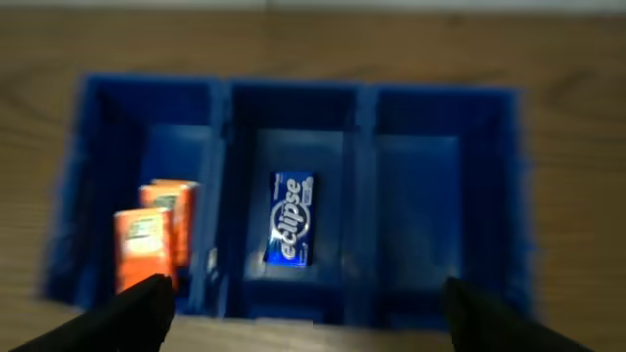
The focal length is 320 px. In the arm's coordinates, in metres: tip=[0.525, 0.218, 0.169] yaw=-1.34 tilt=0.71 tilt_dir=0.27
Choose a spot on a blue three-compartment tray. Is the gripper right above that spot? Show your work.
Blue three-compartment tray: at (407, 148)
Spot straight below the gripper: (318, 258)
Error right in the image ≈ 0.078 m
Error up in the image ≈ 0.099 m
Image right, in the arm's axes = (cos(yaw), sin(yaw)) = (cos(-1.34), sin(-1.34)) = (0.229, -0.973)
Image up, in the arm's axes = (-sin(yaw), cos(yaw)) = (0.973, 0.229)
Move = error right * image right + error up * image up = 0.078 * (0.229, -0.973) + 0.099 * (0.973, 0.229) = (0.114, -0.053) m
Target = tip + move = (0.525, 0.218) + (0.114, -0.053) = (0.639, 0.165) m
Distance to move = sqrt(0.114^2 + (-0.053)^2) = 0.126 m
Lined up (within 0.02 m)? 0.126 >= 0.02, so no
